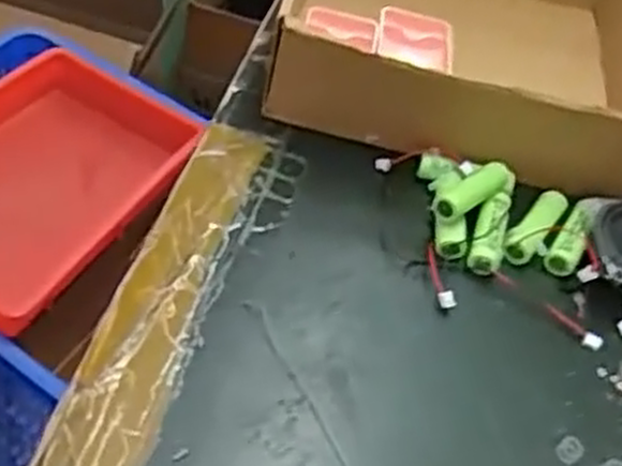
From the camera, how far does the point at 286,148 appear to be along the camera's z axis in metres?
0.472

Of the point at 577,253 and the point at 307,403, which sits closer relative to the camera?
the point at 307,403

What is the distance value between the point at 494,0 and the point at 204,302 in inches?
13.69

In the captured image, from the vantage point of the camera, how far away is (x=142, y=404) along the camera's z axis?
0.361 meters

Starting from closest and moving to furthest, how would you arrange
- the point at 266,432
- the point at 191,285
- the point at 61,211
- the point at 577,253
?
the point at 266,432 < the point at 191,285 < the point at 577,253 < the point at 61,211

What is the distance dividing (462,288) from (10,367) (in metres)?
0.531

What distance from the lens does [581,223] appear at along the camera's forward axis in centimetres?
45.6

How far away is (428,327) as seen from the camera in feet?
1.373

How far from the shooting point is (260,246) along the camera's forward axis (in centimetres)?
42.7

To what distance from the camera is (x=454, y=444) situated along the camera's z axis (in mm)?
382

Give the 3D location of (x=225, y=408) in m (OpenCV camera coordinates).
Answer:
(-0.037, 0.074, 0.367)

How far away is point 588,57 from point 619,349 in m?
0.227

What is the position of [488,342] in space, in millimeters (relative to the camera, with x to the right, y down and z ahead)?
(81, 50, 419)

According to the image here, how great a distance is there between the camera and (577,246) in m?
0.443

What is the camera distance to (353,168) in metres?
0.472

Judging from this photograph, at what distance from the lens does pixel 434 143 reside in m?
0.467

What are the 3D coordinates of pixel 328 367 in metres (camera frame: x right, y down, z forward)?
(0.007, 0.060, 0.392)

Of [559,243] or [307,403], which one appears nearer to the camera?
[307,403]

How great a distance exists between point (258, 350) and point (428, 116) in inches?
6.19

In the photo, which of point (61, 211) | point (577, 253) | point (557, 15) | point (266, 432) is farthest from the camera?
point (61, 211)

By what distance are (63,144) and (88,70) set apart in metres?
0.102

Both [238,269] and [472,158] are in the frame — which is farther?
[472,158]

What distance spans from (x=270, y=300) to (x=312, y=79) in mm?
127
